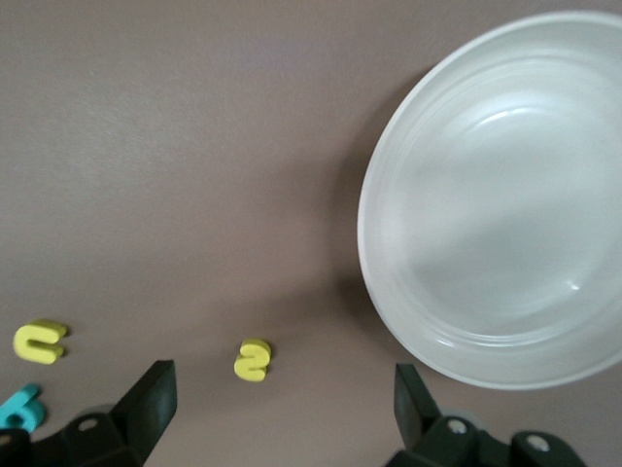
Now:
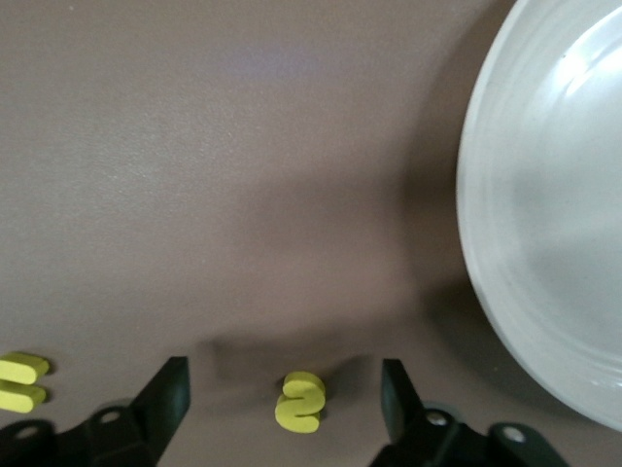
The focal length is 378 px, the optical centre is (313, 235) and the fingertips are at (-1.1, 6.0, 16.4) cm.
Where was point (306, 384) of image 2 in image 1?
[256, 347]
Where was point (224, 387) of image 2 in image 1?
[199, 346]
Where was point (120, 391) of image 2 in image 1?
[120, 350]
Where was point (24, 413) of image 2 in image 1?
[48, 364]
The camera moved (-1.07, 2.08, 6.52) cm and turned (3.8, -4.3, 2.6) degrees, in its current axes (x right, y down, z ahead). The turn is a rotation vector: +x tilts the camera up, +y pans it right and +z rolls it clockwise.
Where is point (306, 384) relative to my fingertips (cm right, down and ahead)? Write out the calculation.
Match in image 1: (256, 347)
Lens distortion: small, but the parallax is too slight for a reliable depth
Estimated depth ≈ 16.1 cm
Right of the camera = (x - centre x) · depth / focal length = (306 - 313) · 16.1 / 378 = -0.3 cm
Down from the camera = (y - centre y) · depth / focal length = (384 - 235) · 16.1 / 378 = 6.3 cm
From the fingertips = (right, down, depth) - fingertips = (-0.3, 6.3, 16.1) - (-1.1, 6.0, 16.4) = (0.8, 0.3, -0.3) cm
Between the fingers? yes
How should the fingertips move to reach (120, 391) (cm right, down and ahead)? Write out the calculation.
Match in image 1: (120, 350)
Lens distortion: small
Without the rotation = (120, 350) rotated by (-3.8, 4.3, -2.6) degrees = (156, 381)
Parallax in x = 156 - 120 = 36 px
Pixels from centre = 156 - 313 = -157 px
Depth = (focal length · move right - pixels from centre · move ahead) / parallax = (378 · (-1.07) - (-157) · 6.52) / 36 = (-404.46 - (-1023.64)) / 36 = 619.18 / 36 = 17.2 cm
Right of the camera ≈ -9.0 cm
Down from the camera ≈ 7.2 cm
From the fingertips = (right, down, depth) - fingertips = (-9.0, 7.2, 17.2) - (-1.1, 6.0, 16.4) = (-7.9, 1.2, 0.8) cm
Between the fingers? no
